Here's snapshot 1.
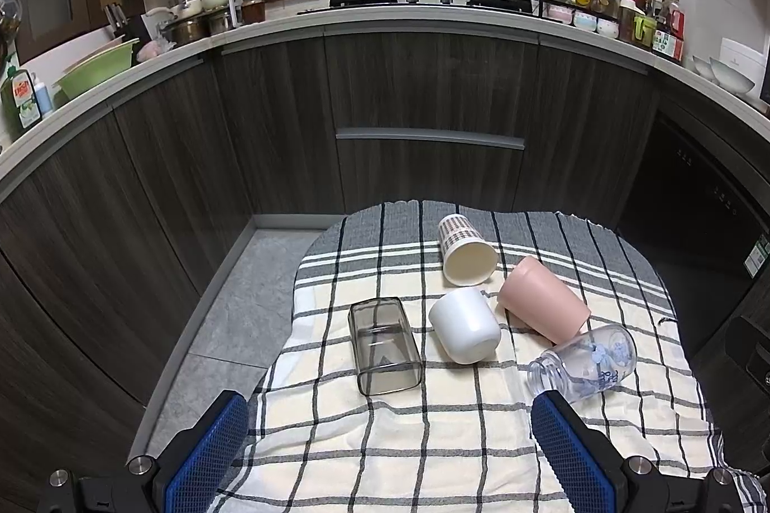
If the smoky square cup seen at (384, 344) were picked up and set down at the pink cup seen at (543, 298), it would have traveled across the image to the right.
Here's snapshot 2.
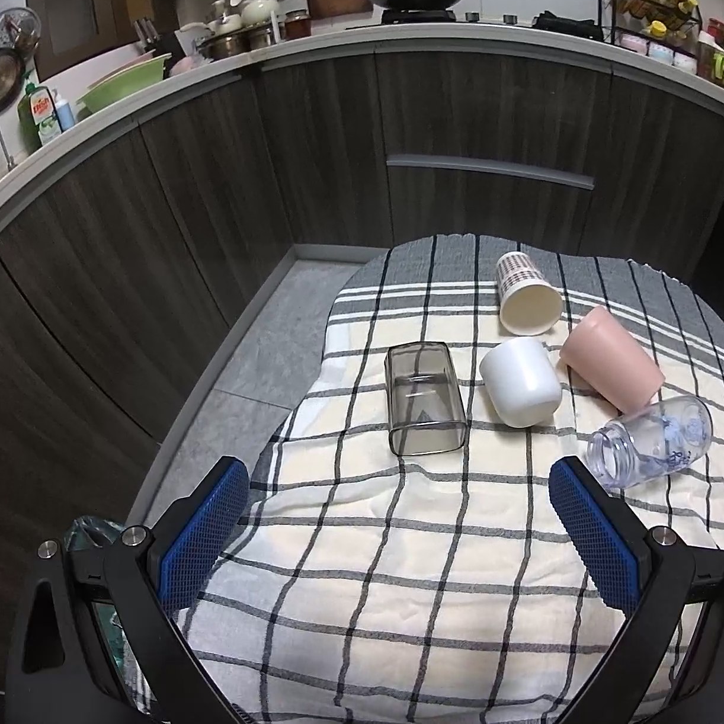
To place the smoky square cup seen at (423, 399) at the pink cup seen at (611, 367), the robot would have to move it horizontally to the right in the image.
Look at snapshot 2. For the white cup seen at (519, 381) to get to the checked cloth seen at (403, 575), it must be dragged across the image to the left.
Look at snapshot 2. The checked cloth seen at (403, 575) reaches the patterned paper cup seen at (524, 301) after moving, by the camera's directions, 13 cm right, 23 cm up and 12 cm forward.
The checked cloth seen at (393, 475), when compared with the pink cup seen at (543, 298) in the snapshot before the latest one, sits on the left.
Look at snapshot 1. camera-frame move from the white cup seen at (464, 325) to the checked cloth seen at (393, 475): 7 cm left, 14 cm down and 5 cm back
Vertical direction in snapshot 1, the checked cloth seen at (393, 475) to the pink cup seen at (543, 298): up.
